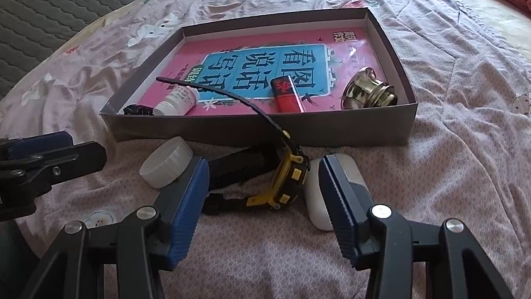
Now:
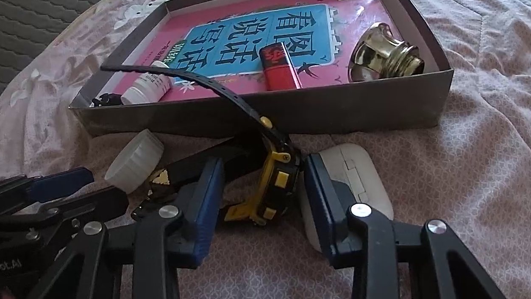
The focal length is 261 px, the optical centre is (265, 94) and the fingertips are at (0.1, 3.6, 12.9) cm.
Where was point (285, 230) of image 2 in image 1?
[292, 214]
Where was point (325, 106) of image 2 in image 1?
[323, 126]
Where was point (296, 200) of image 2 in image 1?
[302, 191]
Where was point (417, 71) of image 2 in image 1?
[391, 103]
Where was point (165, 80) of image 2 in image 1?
[192, 98]
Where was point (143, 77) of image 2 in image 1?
[173, 94]
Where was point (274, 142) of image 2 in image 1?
[292, 148]
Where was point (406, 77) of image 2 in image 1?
[383, 107]
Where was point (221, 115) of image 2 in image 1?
[243, 129]
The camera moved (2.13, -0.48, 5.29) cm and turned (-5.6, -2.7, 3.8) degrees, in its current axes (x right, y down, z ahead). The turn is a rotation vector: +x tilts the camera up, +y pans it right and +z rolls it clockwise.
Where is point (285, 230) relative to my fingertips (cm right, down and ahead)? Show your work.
Same point in image 1: (292, 214)
Lens distortion: large, but it mostly cancels out here
Without the rotation = (292, 214) rotated by (5.6, 2.7, -3.8) degrees = (310, 183)
Shift in y = 183 − 230 = -47 px
Pixels from centre = 183 − 94 = 89 px
Depth = (focal length × move down − pixels from centre × move ahead) ÷ shift = (261 × (-0.48) − 89 × 5.29) ÷ (-47) = (-125.28 − 470.81) ÷ (-47) = -596.09 ÷ (-47) = 12.7 cm
Right of the camera ≈ 1.1 cm
Down from the camera ≈ 7.3 cm
From the fingertips = (right, down, depth) − fingertips = (1.1, 7.3, 12.7) − (0.1, 3.6, 12.9) = (1.0, 3.7, -0.2) cm
Between the fingers? no
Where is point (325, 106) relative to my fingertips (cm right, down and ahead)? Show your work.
Same point in image 1: (323, 126)
Lens distortion: small
Without the rotation = (323, 126) rotated by (5.6, 2.7, -3.8) degrees = (337, 96)
Shift in x = 337 − 325 = 12 px
Pixels from centre = 337 − 265 = 72 px
Depth = (focal length × move right − pixels from centre × move ahead) ÷ shift = (261 × 2.13 − 72 × 5.29) ÷ 12 = (555.93 − 380.88) ÷ 12 = 175.05 ÷ 12 = 14.6 cm
Right of the camera = (x − centre x) × depth ÷ focal length = (325 − 265) × 14.6 ÷ 261 = 3.4 cm
Down from the camera = (y − centre y) × depth ÷ focal length = (106 − 94) × 14.6 ÷ 261 = 0.7 cm
From the fingertips = (right, down, depth) − fingertips = (3.4, 0.7, 14.6) − (0.1, 3.6, 12.9) = (3.3, -2.9, 1.7) cm
Between the fingers? no
